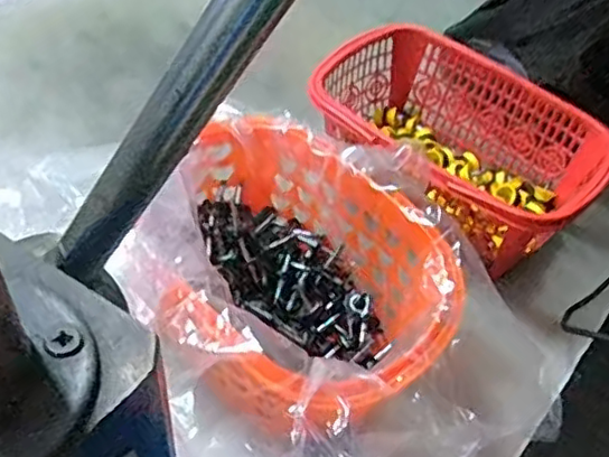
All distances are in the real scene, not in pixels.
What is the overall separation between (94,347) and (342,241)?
43.3 centimetres

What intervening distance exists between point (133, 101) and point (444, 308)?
18.03 inches

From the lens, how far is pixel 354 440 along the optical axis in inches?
14.97

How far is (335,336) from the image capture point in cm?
55.6

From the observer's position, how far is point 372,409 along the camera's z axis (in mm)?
404

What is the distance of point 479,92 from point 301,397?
451 millimetres

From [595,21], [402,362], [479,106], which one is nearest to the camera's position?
[402,362]

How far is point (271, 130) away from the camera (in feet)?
1.849

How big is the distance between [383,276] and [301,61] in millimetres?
383

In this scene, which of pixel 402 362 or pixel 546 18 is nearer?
pixel 402 362

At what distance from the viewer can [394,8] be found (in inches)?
38.42

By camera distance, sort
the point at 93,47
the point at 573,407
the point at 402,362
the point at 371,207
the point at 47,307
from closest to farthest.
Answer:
the point at 47,307
the point at 402,362
the point at 371,207
the point at 93,47
the point at 573,407

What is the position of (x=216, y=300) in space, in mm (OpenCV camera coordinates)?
(-53, 44, 415)

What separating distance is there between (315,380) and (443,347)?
10.4 cm

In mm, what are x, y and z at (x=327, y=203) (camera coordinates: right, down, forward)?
(20, -20, 569)

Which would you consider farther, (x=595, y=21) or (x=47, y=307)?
(x=595, y=21)

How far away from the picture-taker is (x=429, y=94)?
763 mm

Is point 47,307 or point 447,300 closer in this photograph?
point 47,307

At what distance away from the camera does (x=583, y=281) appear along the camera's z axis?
2.276 ft

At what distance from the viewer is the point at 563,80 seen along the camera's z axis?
29.02 inches

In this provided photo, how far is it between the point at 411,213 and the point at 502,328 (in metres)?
0.151

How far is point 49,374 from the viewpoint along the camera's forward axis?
0.470 ft

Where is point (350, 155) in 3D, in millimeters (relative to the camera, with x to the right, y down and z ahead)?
(36, -56, 530)
